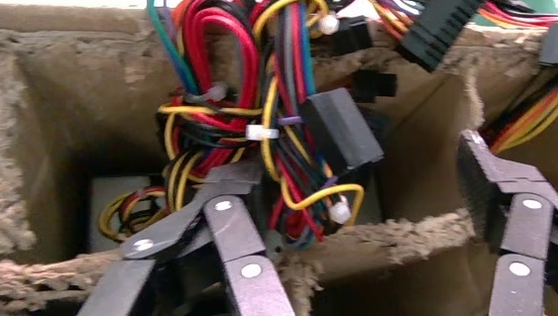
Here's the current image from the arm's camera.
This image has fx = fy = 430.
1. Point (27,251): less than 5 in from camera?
no
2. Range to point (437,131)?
20.4 cm
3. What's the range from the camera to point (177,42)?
15.6 cm
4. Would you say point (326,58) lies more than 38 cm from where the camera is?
no
